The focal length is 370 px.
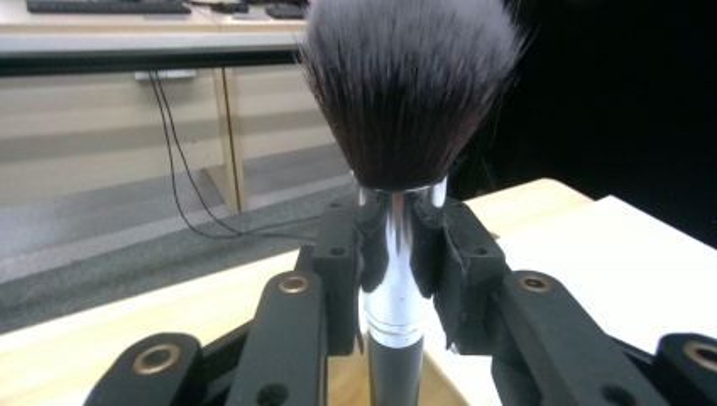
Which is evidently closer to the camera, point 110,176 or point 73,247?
point 110,176

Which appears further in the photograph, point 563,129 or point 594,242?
point 563,129

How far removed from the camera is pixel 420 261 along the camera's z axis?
0.09 metres

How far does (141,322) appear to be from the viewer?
13.09 inches

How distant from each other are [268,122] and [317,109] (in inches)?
8.13

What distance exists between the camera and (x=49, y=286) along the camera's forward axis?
114.4cm

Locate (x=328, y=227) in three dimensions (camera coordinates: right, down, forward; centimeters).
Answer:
(-0.8, 0.6, 9.1)

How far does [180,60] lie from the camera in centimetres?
78.7

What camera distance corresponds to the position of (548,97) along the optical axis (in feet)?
3.93

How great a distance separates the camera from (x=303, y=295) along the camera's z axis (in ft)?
0.22

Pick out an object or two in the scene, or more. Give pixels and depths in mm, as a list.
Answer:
- makeup brush (398, 246): 88 mm

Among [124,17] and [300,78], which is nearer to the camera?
[124,17]

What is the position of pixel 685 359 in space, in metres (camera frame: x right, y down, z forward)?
(0.050, 0.024, 0.056)

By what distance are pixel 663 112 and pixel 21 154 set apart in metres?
1.70

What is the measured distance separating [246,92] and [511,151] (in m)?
1.01

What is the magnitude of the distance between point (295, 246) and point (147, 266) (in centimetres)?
50.5

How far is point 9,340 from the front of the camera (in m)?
0.31

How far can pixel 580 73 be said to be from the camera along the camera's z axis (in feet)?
3.54
